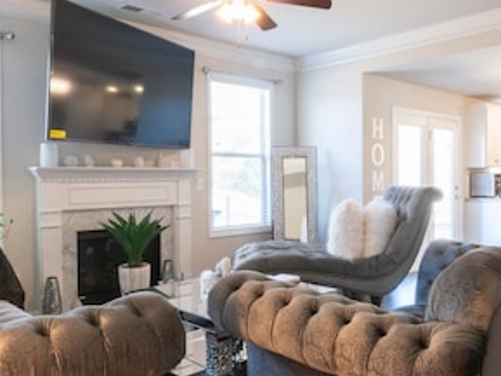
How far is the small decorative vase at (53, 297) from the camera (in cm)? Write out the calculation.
Edge pixels: (53, 275), (52, 314)
True span ≈ 27.7 cm
Apparent span = √((53 − 52)² + (314 − 275)²) = 39 px
Focal length ≈ 520 px
Depth = focal length × true span ÷ apparent span = 520 × 27.7 ÷ 39 = 369.3 cm
